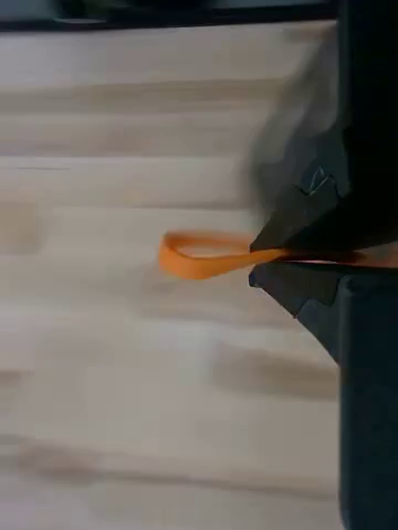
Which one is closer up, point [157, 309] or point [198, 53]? point [157, 309]
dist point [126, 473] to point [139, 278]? Somewhere around 0.13 m.
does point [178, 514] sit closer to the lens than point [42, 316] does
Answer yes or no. yes
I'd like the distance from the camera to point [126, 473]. Looks like 0.21 m.
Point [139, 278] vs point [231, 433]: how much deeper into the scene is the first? By about 0.05 m.
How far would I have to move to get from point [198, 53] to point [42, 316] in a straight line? Best guess: 0.26 m.
